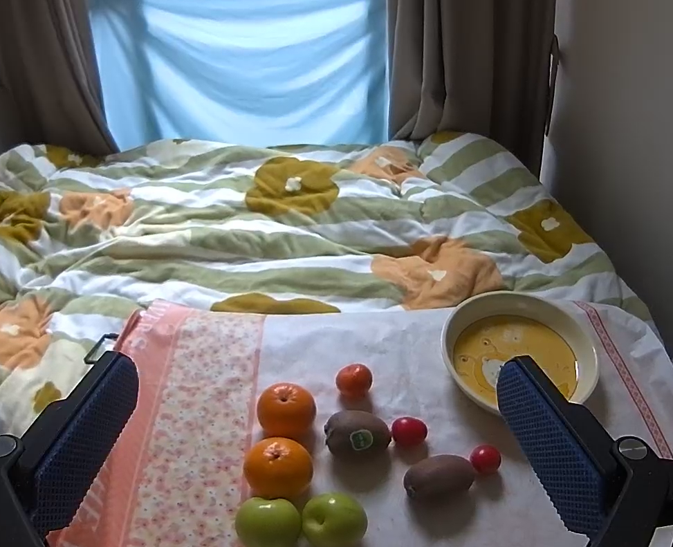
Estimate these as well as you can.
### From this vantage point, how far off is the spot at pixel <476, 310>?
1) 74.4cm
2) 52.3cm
2

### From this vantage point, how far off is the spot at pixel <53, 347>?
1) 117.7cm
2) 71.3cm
2

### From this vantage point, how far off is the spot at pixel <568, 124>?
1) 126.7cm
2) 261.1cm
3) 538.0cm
1

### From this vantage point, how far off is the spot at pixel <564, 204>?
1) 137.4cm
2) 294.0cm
1

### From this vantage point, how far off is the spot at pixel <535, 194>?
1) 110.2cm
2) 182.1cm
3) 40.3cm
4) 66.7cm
1

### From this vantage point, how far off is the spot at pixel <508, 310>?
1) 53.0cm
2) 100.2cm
1

